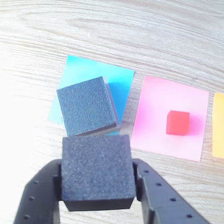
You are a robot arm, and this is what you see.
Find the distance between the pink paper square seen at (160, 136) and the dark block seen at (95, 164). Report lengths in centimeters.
21.9 cm
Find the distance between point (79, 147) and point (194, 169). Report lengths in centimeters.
25.8 cm
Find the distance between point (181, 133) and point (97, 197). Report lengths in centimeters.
23.3 cm
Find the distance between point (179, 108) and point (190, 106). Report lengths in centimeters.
2.2 cm
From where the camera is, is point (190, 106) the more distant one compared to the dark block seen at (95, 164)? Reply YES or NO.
YES
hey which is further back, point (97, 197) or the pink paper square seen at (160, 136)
The pink paper square seen at (160, 136)
